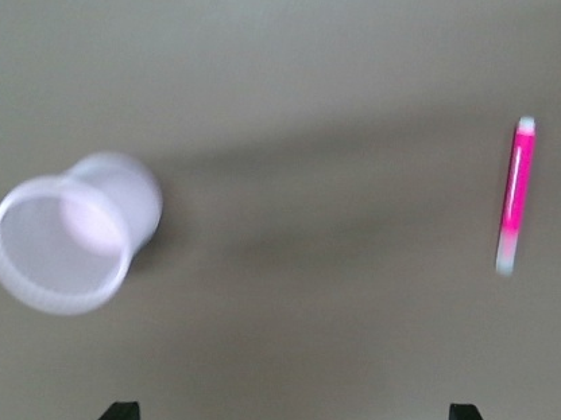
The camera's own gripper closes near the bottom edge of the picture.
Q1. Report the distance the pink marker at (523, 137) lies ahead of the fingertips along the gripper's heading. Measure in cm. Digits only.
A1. 27.5

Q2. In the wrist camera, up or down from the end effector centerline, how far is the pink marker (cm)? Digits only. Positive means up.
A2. 10.5

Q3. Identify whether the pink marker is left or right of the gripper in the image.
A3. right

